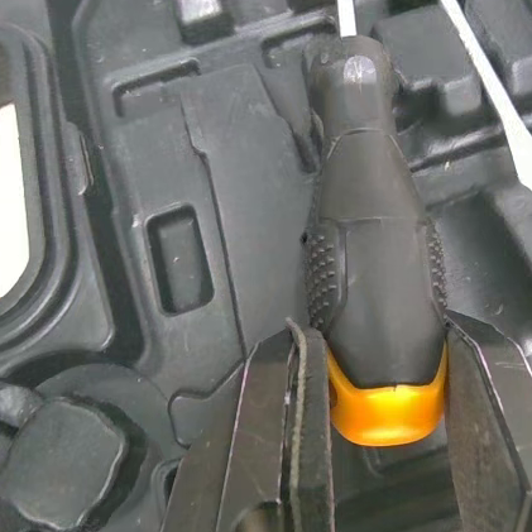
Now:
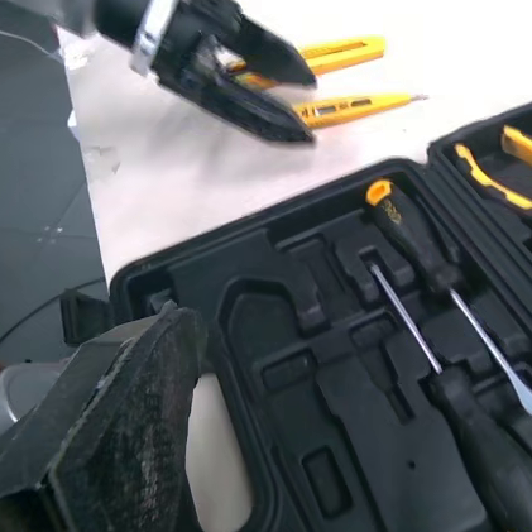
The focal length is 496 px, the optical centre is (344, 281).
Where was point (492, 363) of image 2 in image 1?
[481, 99]
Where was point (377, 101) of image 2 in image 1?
out of view
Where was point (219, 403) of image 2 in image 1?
[20, 118]
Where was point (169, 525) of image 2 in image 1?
on the gripper
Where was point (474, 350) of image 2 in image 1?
[455, 74]
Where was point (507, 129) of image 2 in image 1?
out of view
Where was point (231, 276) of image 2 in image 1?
out of view
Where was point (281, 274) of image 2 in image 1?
out of view
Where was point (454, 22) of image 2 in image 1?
out of view
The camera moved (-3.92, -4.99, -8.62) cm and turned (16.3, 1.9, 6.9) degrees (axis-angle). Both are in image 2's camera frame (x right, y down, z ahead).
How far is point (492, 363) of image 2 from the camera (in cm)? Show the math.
In image 1: (481, 99)
Lens distortion: small
Corrected for the turn = (481, 99) rotated by (-16.3, -1.9, -6.9) degrees = (442, 235)
Parallax in y = 235 - 363 = -128 px
Pixels from centre = 235 - 281 = -46 px
Depth = (focal length * move down - pixels from centre * move ahead) / parallax = (496 * (-4.99) - (-46) * (-8.62)) / (-128) = (-2475.04 - 396.52) / (-128) = -2871.56 / (-128) = 22.4 cm
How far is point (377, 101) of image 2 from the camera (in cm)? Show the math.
In image 1: out of view, so can't triangulate
Depth ≈ 34.4 cm
